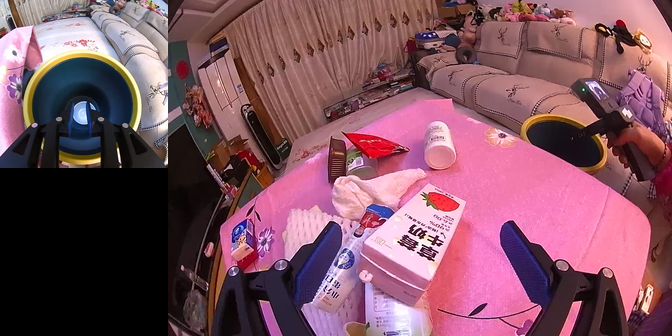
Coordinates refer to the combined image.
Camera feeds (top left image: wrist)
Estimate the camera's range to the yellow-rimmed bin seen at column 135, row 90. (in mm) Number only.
139
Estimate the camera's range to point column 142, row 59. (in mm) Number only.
501
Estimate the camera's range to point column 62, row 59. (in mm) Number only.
174
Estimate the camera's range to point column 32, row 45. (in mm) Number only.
299
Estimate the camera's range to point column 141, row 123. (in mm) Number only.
436
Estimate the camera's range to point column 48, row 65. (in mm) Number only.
162
